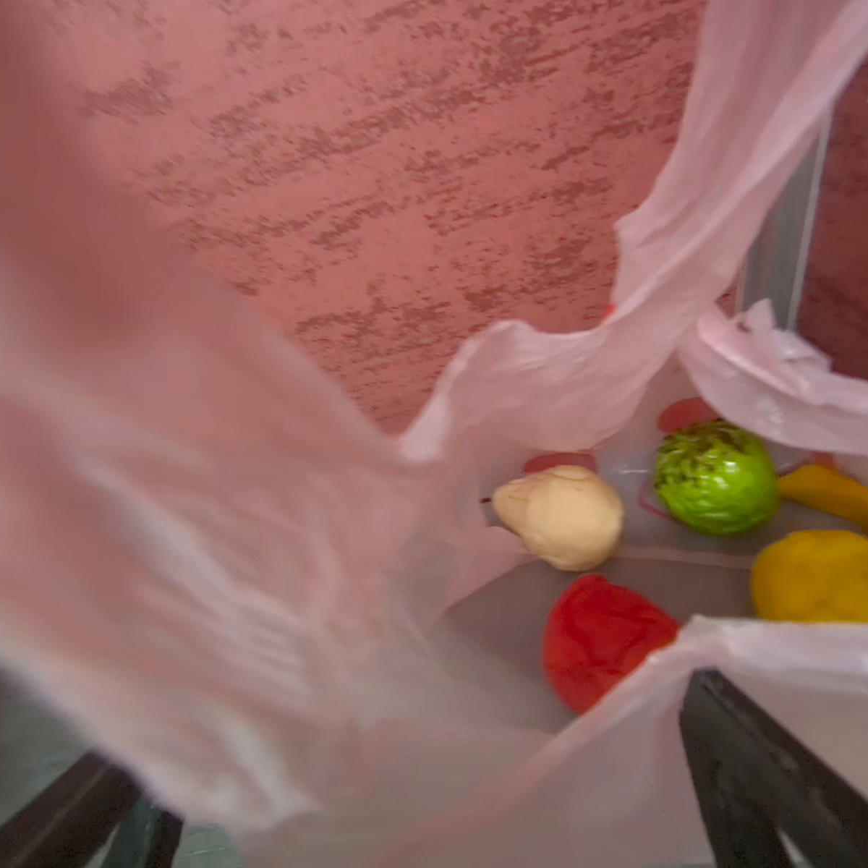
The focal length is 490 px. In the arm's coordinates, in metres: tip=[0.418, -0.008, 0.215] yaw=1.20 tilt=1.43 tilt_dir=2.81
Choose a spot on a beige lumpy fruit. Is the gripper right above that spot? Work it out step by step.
Beige lumpy fruit: pixel (558, 508)
Going straight down, the gripper lands: below the image
Error right in the image ~ 0.045 m
Error up in the image ~ 0.182 m
Image right, in the arm's axes = (cos(yaw), sin(yaw)) = (cos(1.20), sin(1.20)) = (0.362, 0.932)
Image up, in the arm's axes = (-sin(yaw), cos(yaw)) = (-0.932, 0.362)
Move = error right * image right + error up * image up = 0.045 * (0.362, 0.932) + 0.182 * (-0.932, 0.362) = (-0.153, 0.108) m
New position = tip + move = (0.418, -0.008) + (-0.153, 0.108) = (0.265, 0.100) m
Distance to move = sqrt((-0.153)**2 + 0.108**2) = 0.187 m
Lined up (within 0.02 m)? 0.187 >= 0.02, so no
